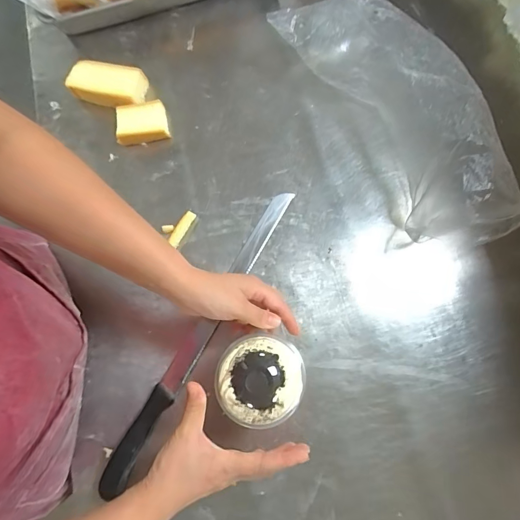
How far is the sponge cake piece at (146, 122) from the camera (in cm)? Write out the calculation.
Edge pixels: (115, 131), (168, 121)
Real size: about 8.1 cm
Apparent size = sqrt((168 - 115)^2 + (131 - 121)^2) = 54 px
Focal length: about 370 px
Depth = focal length * real size / apparent size = 370 * 8.1 / 54 = 55.5 cm
